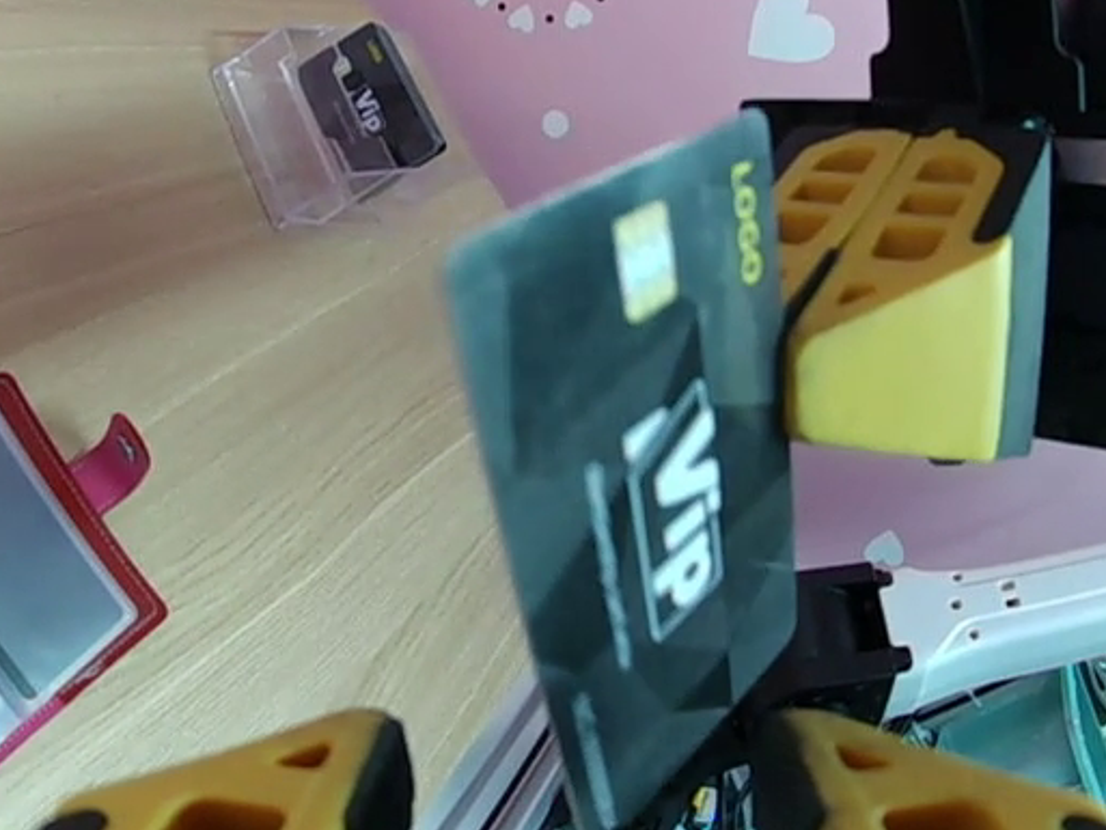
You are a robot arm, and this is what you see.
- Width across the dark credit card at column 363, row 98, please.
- 0.056 m
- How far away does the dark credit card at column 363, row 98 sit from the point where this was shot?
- 0.485 m
